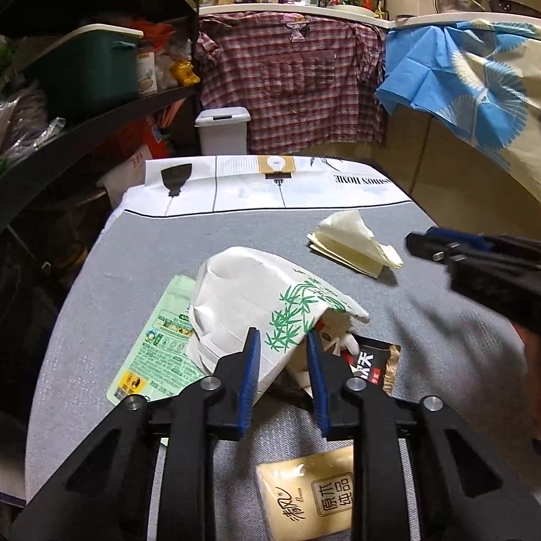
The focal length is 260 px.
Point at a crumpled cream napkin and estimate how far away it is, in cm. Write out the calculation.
Position in the image: (353, 244)
Edges: (324, 219), (379, 275)
Size in pixels = sqrt((379 - 324)**2 + (275 - 219)**2) = 78 px
Physical size ~ 8.1 cm
Distance = focal length * physical size / size in pixels = 260 * 8.1 / 78 = 27.0 cm
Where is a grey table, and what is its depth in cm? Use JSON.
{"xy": [201, 233], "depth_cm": 28.7}
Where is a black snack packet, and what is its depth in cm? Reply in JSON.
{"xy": [372, 362], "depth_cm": 17.5}
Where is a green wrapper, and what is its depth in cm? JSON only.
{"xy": [155, 346], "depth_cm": 17.3}
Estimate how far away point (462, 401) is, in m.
0.148
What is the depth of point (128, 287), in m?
0.212
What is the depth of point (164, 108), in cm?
58.0
